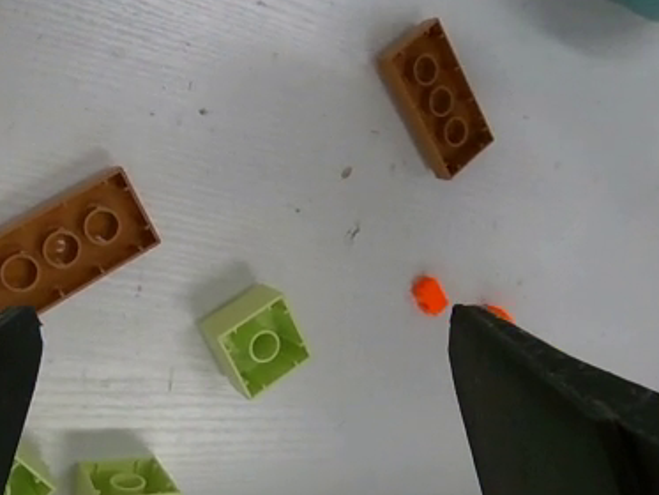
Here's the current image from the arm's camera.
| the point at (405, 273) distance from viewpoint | 32.8 centimetres |
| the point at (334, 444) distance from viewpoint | 32.3 centimetres |
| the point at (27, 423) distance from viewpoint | 24.6 centimetres |
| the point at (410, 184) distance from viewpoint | 32.2 centimetres |
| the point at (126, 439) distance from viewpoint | 26.8 centimetres |
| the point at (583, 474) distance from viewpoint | 9.1 centimetres |
